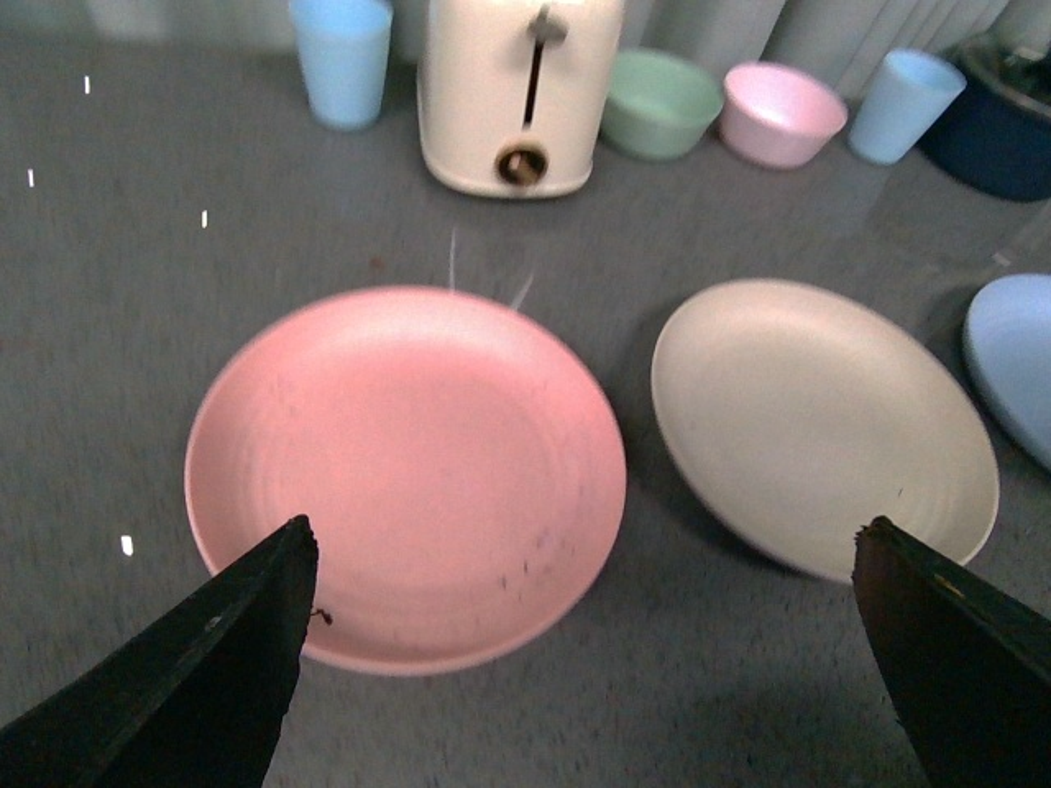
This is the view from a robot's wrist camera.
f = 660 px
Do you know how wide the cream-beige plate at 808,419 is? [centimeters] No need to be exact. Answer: about 21 centimeters
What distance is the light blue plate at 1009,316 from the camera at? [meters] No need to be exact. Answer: about 0.51 meters
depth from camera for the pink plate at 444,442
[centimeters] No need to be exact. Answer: about 37 centimeters
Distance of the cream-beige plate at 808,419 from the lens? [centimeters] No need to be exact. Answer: about 42 centimeters
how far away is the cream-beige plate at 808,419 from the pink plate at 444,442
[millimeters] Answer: about 233 millimeters
